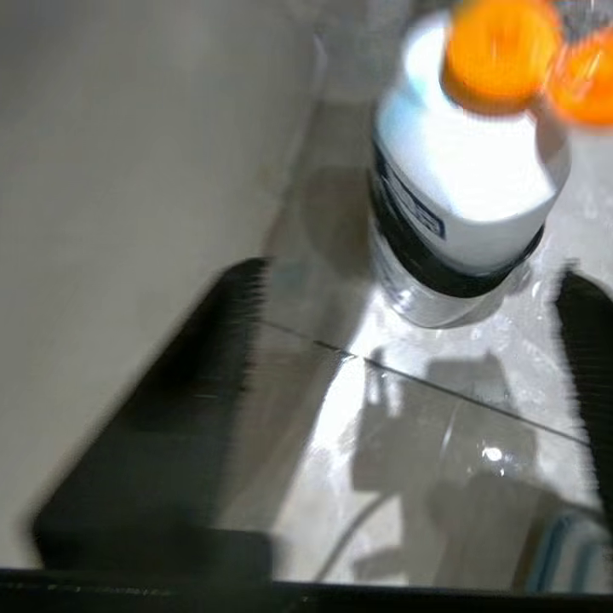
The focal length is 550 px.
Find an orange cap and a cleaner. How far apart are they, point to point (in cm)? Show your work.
Orange cap: pixel (503, 48), depth ~ 13.8 cm
Cleaner: pixel (461, 188), depth ~ 16.9 cm
Difference across the image ~ 2.9 cm
Depth difference = 16.9 - 13.8 = 3.1 cm
Total distance = sqrt(difference across the image**2 + depth difference**2) = sqrt(2.9**2 + 3.1**2) = 4.2 cm
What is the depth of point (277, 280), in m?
0.406
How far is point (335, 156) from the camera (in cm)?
41.8
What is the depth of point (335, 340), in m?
0.398
